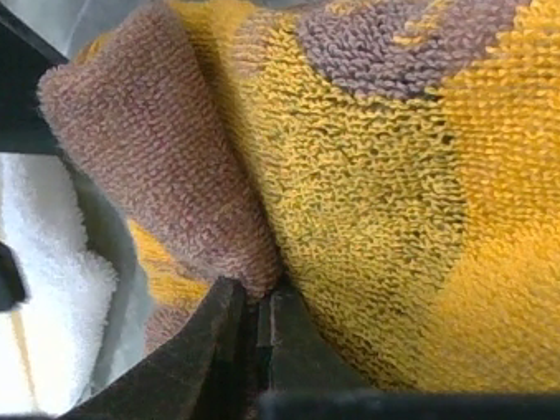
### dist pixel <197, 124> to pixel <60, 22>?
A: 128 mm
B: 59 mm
A

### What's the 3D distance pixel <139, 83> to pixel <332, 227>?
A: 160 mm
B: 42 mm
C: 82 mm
B

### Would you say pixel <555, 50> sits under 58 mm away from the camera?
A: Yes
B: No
B

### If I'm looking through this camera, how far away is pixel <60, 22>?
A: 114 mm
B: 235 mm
B

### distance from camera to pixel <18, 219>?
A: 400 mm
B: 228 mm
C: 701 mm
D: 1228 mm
B

